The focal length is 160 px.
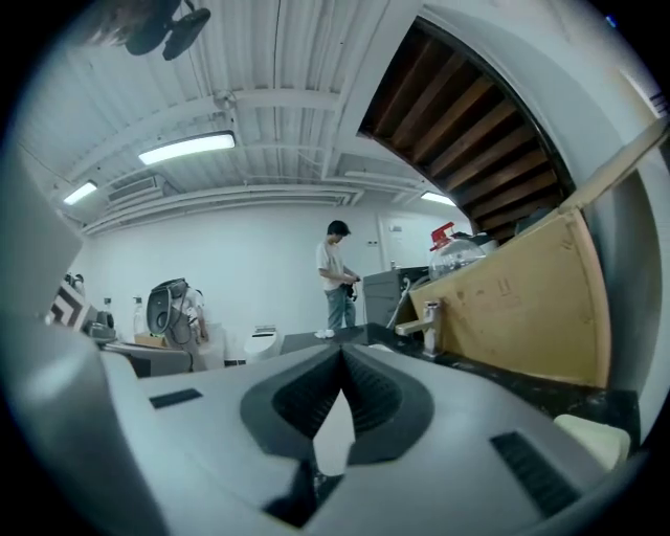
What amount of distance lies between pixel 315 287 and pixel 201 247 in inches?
77.94

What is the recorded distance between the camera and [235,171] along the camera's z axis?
1.90 m

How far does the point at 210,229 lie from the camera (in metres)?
2.11

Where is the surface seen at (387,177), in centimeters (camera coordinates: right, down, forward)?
(73.1, -136.0, 215.4)

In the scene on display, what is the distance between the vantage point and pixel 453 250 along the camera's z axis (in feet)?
1.76

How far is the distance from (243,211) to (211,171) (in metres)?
0.81

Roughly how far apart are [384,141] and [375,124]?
23.0 centimetres

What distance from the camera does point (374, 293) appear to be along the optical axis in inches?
44.41

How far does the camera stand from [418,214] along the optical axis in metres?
3.29

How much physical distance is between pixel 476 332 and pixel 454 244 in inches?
15.08

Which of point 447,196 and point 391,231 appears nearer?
point 447,196

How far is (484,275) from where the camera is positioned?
0.881 ft

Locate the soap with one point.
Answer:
(593, 439)

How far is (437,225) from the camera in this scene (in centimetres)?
341.3

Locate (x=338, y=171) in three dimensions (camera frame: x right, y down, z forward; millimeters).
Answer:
(-19, -1504, 2252)

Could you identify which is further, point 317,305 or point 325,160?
point 317,305

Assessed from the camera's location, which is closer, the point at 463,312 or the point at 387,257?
the point at 463,312

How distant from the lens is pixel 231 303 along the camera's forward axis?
2061 millimetres
